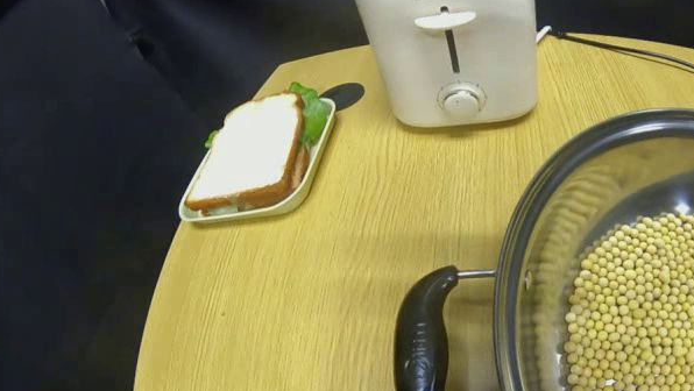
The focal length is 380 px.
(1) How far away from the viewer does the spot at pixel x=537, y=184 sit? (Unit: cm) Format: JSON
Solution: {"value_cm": 15.6}
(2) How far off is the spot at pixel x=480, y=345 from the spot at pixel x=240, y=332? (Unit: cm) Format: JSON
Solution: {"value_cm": 16.3}
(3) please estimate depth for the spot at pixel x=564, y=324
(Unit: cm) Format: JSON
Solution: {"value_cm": 15.8}
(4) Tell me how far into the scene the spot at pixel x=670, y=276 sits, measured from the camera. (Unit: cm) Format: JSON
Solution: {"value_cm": 15.0}
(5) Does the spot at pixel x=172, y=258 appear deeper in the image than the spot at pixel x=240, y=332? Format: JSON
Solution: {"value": true}
